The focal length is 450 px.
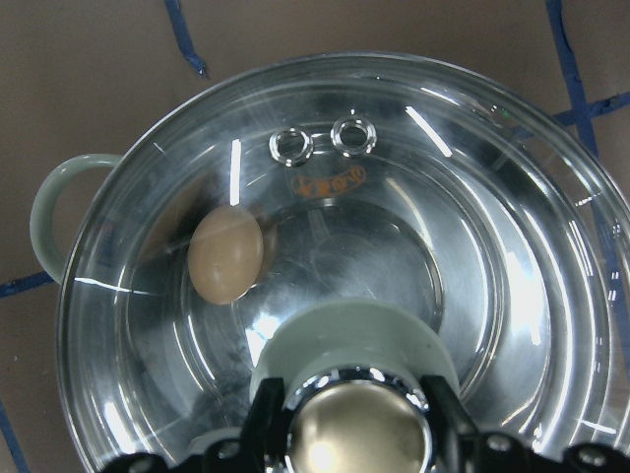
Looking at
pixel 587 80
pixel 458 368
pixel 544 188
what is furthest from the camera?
pixel 587 80

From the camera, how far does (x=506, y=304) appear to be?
220mm

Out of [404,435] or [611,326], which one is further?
[611,326]

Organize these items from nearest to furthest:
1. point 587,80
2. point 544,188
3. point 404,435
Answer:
point 404,435 < point 544,188 < point 587,80

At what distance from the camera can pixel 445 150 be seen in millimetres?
199

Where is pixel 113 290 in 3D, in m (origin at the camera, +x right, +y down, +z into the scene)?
(-0.092, 0.025, 0.201)

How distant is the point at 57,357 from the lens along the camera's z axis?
0.631ft

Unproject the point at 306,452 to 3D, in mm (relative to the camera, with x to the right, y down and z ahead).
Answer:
(-4, 62, 128)

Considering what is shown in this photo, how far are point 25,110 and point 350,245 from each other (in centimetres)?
26.6

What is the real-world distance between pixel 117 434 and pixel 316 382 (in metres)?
0.118

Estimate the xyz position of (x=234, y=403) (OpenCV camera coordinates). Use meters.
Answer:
(-0.044, 0.087, 0.232)

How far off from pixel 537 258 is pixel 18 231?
1.157 feet

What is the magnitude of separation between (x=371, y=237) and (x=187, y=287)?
0.314 ft

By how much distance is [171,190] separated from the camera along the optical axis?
0.660 ft

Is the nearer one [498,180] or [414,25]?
[498,180]

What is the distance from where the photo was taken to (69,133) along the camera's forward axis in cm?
32.8

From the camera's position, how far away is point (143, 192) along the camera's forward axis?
0.196 metres

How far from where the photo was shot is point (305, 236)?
0.230 m

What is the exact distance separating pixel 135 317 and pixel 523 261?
179 millimetres

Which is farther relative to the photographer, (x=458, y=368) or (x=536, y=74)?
(x=536, y=74)

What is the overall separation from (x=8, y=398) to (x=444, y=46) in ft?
1.391

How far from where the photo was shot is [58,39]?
12.59 inches

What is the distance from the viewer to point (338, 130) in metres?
0.201
